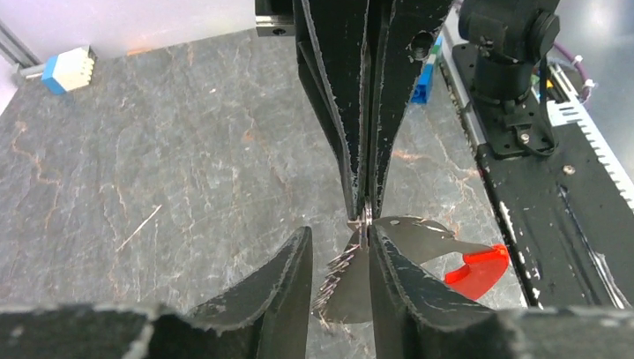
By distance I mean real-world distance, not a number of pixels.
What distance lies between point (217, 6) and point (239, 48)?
107 mm

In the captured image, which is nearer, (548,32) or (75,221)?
(548,32)

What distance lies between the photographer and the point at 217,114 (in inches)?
21.51

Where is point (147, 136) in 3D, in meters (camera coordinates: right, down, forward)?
(-0.235, -0.060, 0.550)

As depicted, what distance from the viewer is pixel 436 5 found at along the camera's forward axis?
0.359ft

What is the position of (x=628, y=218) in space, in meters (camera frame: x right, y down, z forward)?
(0.287, 0.036, 0.328)

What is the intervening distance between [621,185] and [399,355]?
40.0 cm

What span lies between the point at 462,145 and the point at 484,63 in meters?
0.09

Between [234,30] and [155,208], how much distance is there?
397mm

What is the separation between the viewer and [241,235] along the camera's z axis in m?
0.42

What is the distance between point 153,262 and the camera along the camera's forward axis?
1.381ft

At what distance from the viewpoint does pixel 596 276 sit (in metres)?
0.31

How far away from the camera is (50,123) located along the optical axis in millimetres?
618

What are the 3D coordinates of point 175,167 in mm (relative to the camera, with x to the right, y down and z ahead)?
(-180, -15, 501)

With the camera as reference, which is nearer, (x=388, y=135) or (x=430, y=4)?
(x=430, y=4)

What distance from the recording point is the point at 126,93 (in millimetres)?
626

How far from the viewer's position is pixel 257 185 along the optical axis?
453mm

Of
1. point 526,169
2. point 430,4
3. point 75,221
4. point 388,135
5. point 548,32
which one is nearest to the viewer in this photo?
point 430,4

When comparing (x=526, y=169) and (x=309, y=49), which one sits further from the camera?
(x=526, y=169)

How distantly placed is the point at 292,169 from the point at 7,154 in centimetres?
45.1

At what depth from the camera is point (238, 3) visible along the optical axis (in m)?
0.68

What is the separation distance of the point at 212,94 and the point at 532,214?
45.1 cm

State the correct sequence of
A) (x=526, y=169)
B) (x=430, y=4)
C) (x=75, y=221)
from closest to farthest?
(x=430, y=4) → (x=526, y=169) → (x=75, y=221)
